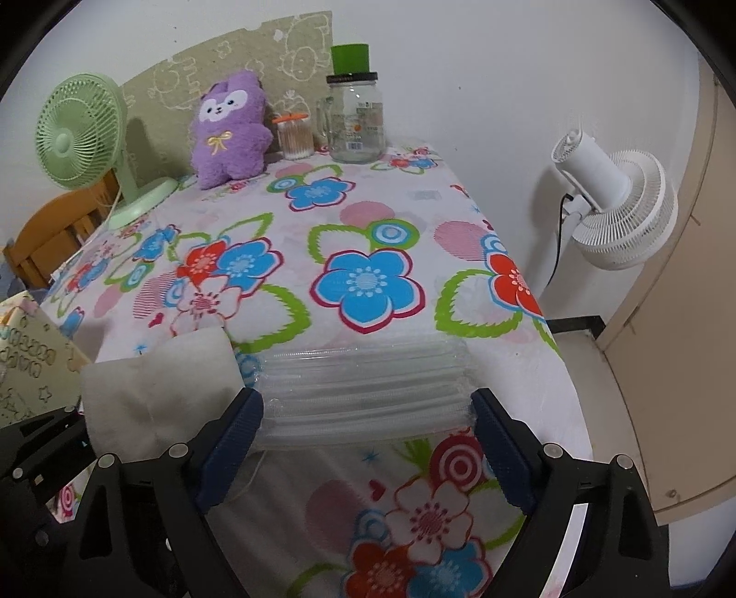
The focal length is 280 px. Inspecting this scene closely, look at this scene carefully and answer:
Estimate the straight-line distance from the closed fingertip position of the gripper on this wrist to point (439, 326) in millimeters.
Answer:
70

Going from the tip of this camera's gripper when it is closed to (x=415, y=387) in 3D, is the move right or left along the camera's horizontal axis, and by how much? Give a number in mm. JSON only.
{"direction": "right", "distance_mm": 20}

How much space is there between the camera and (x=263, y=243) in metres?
0.246

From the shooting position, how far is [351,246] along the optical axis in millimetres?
234

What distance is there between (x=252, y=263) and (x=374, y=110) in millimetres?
281

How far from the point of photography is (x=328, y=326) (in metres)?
0.178

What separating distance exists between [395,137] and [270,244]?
0.379m

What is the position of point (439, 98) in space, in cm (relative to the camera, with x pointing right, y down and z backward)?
(13.7, -40.3, -39.9)

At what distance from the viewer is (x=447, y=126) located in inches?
17.45

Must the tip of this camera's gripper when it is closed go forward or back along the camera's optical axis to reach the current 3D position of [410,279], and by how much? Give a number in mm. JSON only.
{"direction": "forward", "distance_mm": 75}

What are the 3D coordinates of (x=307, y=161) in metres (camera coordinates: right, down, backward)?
(-0.092, -0.245, -0.400)

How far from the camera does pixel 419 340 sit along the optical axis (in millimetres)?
168

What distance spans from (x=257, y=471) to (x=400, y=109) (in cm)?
56.1

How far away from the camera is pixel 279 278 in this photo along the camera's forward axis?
0.212 meters

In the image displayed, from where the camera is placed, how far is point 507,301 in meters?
0.185

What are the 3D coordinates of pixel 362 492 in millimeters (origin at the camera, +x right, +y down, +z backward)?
(-2, 82, -113)

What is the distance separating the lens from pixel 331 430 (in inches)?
4.20

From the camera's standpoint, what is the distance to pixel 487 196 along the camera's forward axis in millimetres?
559

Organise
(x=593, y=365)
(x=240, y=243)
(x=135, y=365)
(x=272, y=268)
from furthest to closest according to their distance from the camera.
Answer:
(x=593, y=365) → (x=240, y=243) → (x=272, y=268) → (x=135, y=365)

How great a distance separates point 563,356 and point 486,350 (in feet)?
3.531

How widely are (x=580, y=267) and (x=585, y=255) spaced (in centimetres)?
38.3

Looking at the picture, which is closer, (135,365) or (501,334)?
(135,365)

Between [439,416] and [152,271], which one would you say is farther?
[152,271]

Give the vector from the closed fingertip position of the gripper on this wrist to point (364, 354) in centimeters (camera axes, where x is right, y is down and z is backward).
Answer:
(-0.2, -1.8, -0.4)

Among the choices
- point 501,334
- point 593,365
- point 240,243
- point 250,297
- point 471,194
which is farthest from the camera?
point 593,365

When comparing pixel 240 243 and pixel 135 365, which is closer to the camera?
pixel 135 365

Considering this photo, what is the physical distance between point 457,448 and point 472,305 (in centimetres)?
9.8
